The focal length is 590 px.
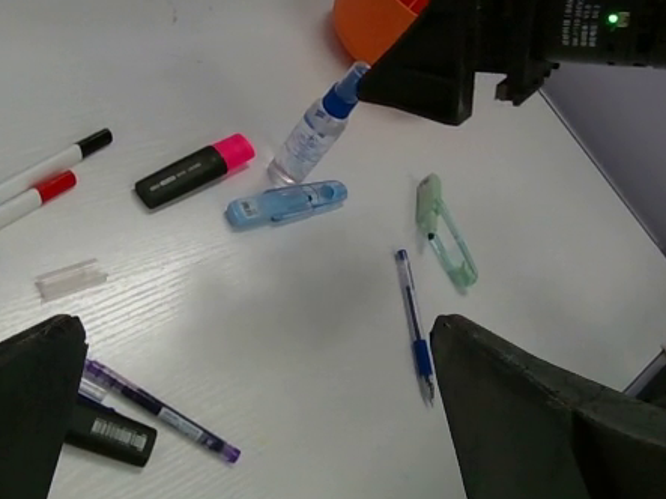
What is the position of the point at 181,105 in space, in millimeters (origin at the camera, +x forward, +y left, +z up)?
(484, 127, 120)

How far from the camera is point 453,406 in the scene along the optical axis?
13.8 centimetres

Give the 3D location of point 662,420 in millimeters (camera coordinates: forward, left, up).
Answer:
(84, -45, -23)

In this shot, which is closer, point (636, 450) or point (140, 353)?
point (636, 450)

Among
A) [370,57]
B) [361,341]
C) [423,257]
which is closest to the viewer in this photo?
[361,341]

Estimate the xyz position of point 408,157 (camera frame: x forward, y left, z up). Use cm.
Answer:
(59.7, -7.3, 9.2)

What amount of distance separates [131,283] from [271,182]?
0.16 m

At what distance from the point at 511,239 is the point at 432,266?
123 millimetres

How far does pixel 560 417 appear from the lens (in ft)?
0.28

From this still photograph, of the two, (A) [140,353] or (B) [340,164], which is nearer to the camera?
(A) [140,353]

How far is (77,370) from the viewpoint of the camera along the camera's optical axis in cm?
14.0

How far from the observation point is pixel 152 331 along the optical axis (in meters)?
0.38

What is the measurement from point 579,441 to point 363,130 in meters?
0.52

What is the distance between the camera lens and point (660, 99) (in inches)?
29.68

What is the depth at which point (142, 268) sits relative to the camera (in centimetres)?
39.9

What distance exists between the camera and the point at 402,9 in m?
0.55

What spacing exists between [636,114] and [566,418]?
79.9 cm

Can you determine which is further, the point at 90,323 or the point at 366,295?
the point at 366,295

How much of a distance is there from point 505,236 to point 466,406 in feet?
1.67

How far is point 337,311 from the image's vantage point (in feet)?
1.53

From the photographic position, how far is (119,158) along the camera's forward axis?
0.43m

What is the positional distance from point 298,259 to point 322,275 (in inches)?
0.93

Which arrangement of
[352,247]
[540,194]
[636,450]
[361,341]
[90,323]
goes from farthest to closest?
1. [540,194]
2. [352,247]
3. [361,341]
4. [90,323]
5. [636,450]
